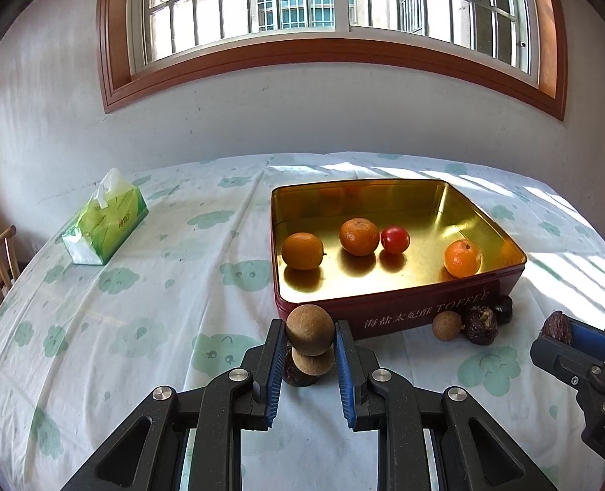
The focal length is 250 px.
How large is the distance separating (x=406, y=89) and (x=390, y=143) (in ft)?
0.530

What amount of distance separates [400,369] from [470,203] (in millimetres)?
216

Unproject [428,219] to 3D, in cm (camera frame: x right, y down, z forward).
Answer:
(16.9, -3.7, 31.1)

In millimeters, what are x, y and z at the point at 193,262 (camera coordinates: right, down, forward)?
(-122, 18, 265)

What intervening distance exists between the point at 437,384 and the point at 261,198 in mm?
331

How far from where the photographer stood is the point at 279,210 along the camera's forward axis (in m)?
0.303

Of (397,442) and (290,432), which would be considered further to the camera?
(290,432)

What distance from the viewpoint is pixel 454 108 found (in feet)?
1.715

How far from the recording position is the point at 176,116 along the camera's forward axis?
607 millimetres

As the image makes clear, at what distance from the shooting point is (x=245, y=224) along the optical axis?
12.64 inches

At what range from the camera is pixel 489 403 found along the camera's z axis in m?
0.120

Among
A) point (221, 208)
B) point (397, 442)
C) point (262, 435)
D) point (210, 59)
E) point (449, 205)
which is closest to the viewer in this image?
point (397, 442)

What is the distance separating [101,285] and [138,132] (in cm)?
63.2

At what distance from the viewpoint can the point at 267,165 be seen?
485 mm

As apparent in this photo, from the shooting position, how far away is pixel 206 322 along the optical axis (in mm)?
201

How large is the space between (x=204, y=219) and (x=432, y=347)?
0.318 m

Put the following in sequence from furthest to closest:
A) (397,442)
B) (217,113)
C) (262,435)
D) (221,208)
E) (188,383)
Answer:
(217,113) → (221,208) → (188,383) → (262,435) → (397,442)

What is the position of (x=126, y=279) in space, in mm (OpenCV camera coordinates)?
(-212, 37, 249)

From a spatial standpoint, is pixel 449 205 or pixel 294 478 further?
pixel 449 205

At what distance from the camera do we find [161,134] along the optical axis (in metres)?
0.637

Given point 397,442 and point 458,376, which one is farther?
point 458,376

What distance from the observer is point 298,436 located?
0.126 metres

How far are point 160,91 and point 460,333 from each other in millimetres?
855
